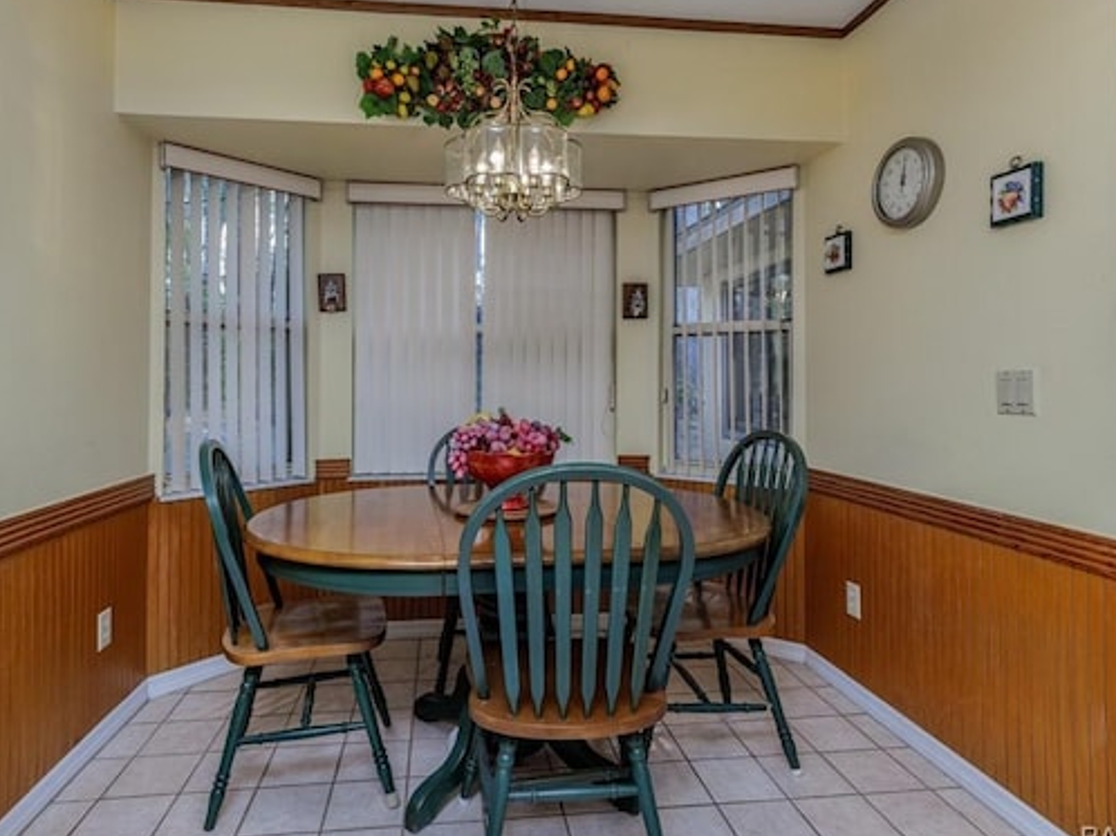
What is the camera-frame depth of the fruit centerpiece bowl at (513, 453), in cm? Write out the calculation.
Edge pixels: (447, 448), (526, 501)
Actual size parallel to the image plane ≈ 28.2 cm
Size in the image = sqrt((526 - 447)^2 + (501 - 448)^2) = 95 px
Focal length ≈ 690 px
Depth = focal length * actual size / size in the image = 690 * 28.2 / 95 = 204.8 cm
